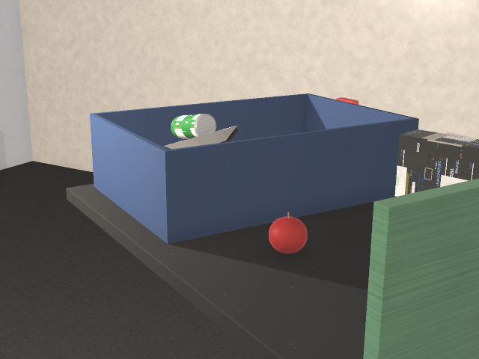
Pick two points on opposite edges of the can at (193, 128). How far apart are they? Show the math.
Real size: about 4.9 cm
Opposite edges: (192, 114), (194, 137)
Size in pixels = sqrt((194 - 192)^2 + (137 - 114)^2) = 23 px
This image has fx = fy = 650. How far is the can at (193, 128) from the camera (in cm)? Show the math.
Depth = focal length * real size / size in pixels = 650 * 4.9 / 23 = 138.5 cm
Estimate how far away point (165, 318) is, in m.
2.81
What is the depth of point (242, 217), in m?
1.23
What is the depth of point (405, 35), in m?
3.58
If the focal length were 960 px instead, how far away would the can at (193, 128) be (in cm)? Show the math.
Depth = focal length * real size / size in pixels = 960 * 4.9 / 23 = 204.5 cm
